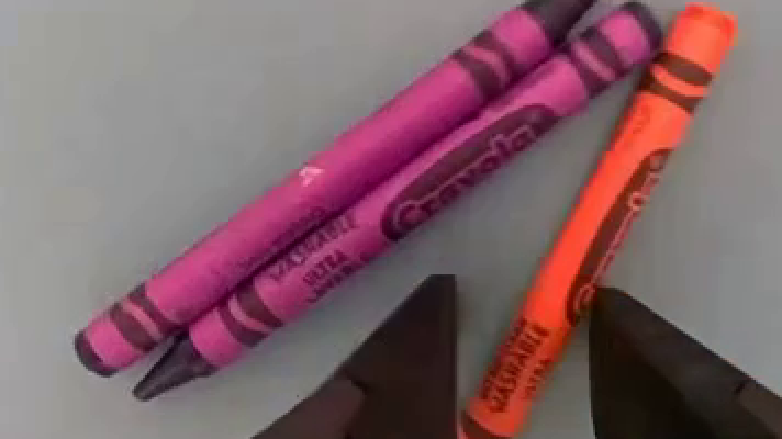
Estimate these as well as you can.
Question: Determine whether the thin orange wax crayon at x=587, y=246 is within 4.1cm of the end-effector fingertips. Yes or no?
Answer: Yes.

